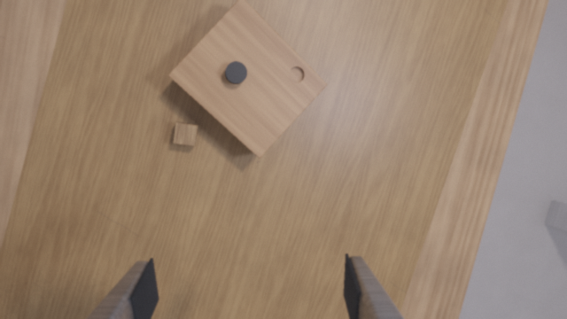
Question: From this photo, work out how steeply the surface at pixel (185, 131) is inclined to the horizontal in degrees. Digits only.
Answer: 0

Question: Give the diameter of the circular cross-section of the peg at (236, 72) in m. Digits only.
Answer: 0.017

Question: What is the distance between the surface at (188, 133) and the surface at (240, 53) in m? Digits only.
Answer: 0.083

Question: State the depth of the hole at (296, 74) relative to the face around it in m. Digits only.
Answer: 0.004

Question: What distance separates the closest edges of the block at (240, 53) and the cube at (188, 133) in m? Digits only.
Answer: 0.015

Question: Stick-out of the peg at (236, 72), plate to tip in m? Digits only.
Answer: 0.011

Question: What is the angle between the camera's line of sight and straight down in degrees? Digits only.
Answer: 13

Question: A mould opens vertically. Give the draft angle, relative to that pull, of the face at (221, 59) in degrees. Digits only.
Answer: 90

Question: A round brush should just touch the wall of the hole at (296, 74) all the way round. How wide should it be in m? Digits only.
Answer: 0.014

